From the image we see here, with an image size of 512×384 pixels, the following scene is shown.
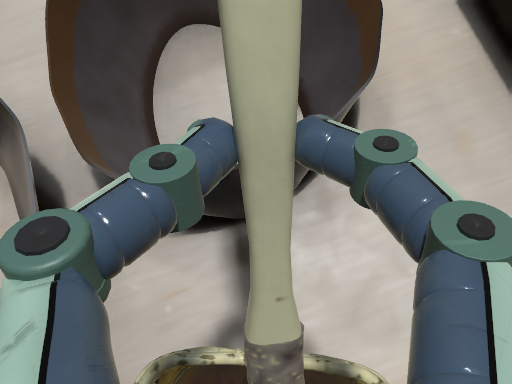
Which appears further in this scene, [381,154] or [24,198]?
[24,198]

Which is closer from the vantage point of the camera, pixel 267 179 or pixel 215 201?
pixel 267 179

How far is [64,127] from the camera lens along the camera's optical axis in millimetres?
287

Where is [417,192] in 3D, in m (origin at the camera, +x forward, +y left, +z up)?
(0.068, -0.024, 0.000)

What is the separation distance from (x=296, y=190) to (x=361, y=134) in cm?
18.6

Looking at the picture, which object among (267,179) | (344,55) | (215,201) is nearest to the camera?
(267,179)

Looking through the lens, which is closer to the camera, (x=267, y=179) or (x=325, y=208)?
(x=267, y=179)

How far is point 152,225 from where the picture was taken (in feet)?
0.234

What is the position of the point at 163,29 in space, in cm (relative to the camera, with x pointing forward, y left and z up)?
(29.5, 6.0, 10.5)

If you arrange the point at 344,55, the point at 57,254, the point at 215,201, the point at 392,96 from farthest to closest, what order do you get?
the point at 392,96 → the point at 344,55 → the point at 215,201 → the point at 57,254

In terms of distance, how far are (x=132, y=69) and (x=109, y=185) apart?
0.223m

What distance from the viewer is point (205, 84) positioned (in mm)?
292

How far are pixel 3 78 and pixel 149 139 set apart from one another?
0.115 metres

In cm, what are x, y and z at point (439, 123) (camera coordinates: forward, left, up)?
(27.5, -11.1, 4.1)

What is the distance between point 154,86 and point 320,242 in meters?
0.145

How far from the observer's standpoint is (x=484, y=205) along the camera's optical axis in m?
0.064

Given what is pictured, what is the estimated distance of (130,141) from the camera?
259 mm

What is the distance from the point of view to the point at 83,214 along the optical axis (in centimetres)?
6.7

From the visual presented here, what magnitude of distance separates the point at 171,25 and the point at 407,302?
22.3 cm

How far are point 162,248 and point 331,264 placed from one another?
9.6cm

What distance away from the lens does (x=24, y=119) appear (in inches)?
11.45

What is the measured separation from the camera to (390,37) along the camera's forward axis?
295mm

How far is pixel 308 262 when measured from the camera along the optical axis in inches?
9.98
